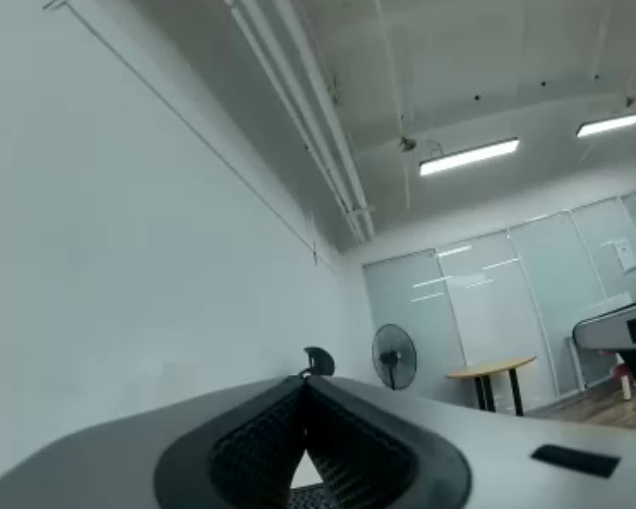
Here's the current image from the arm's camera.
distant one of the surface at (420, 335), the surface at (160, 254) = The surface at (420, 335).
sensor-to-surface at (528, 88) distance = 2.62 meters.
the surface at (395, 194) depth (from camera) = 4.30 meters.
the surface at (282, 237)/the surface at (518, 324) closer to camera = The surface at (282, 237).
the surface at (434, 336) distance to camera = 3.28 meters.
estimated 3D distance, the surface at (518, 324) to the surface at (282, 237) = 3.37 meters.
